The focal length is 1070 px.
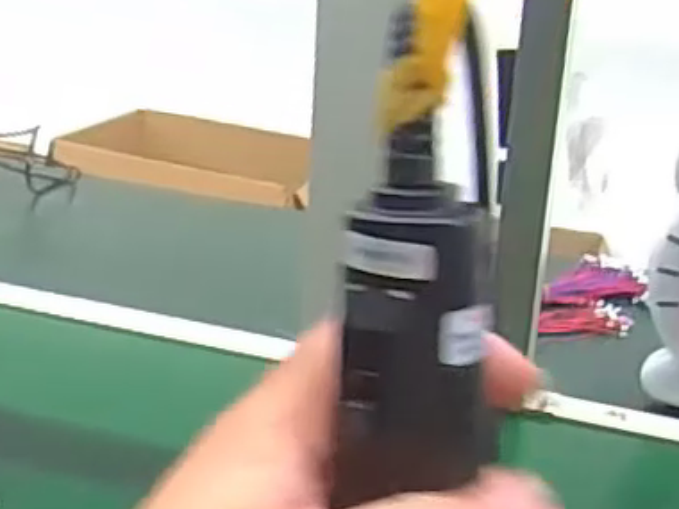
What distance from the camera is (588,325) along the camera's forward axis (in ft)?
3.662

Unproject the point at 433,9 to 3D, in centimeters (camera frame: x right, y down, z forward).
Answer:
(1.9, -4.9, 21.2)

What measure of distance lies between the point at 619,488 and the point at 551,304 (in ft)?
0.707

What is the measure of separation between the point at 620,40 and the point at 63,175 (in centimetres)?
130.4

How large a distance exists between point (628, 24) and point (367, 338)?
7.372 ft

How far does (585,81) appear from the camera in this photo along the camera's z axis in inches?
91.47

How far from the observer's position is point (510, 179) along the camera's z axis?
2.876 feet

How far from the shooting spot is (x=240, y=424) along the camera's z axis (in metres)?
0.236

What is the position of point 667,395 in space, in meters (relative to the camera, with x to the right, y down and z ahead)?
(0.296, 0.128, 0.936)

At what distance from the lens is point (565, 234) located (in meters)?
2.429

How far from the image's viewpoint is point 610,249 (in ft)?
7.584

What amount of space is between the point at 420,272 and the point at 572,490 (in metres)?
0.888

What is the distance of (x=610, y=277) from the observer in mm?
1173

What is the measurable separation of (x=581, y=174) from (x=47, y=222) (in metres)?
1.306

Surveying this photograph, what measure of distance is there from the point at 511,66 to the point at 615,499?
18.19 inches

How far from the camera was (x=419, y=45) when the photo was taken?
0.217 metres

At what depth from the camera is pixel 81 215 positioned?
4.761 feet

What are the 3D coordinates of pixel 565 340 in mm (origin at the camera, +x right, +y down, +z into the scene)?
(244, 93, 1132)
